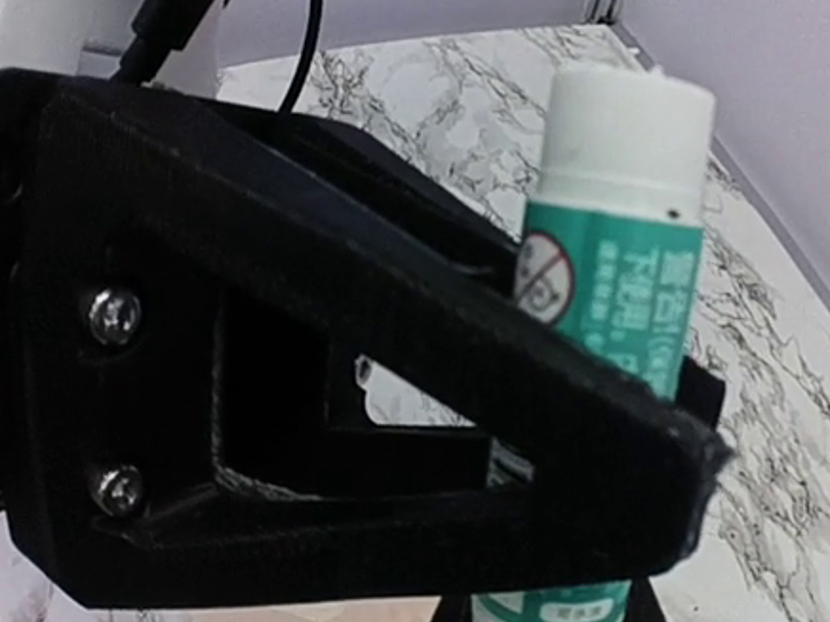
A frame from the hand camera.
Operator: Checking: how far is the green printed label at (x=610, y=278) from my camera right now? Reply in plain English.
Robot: That's 62 millimetres.
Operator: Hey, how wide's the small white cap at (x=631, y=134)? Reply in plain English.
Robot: Maybe 17 millimetres.
